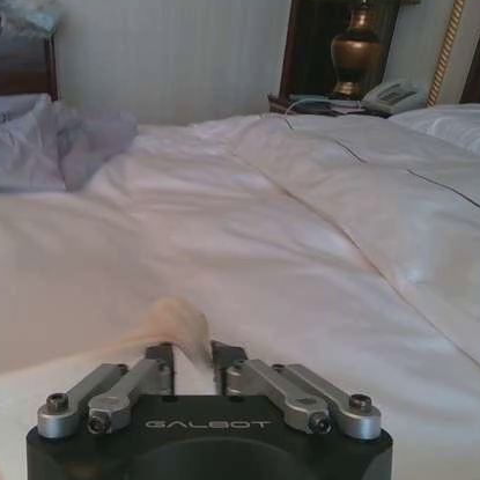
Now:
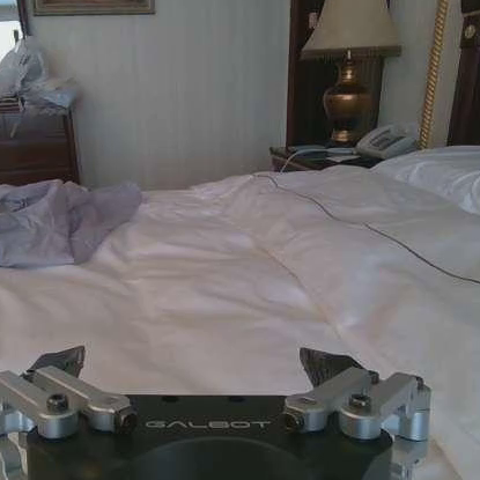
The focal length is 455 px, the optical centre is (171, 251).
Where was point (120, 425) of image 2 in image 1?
moved
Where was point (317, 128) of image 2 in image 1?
[313, 82]
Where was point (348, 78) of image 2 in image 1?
[361, 23]
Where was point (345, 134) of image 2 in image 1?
[349, 86]
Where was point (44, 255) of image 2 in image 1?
[29, 177]
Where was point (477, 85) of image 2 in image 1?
out of view
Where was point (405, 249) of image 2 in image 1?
[462, 198]
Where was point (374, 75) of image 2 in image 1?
[386, 25]
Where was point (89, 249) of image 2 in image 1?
[82, 176]
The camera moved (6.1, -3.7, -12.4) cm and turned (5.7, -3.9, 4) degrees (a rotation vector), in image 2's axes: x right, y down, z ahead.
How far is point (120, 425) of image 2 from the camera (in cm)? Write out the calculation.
In image 1: it moved, so can't triangulate
Depth by eye ≈ 13.4 cm
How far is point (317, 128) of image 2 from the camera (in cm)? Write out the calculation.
In image 1: (313, 82)
Lens distortion: small
Corrected for the turn = (313, 82) rotated by (-5.7, 3.9, -4) degrees = (332, 118)
Shift in x = 332 − 317 = 15 px
Pixels from centre = 332 − 171 = 161 px
Depth = (focal length × move right − pixels from centre × move ahead) / shift = (455 × 6.1 − 161 × (-12.4)) / 15 = (2775.5 − (-1996.4)) / 15 = 4771.9 / 15 = 318.1 cm
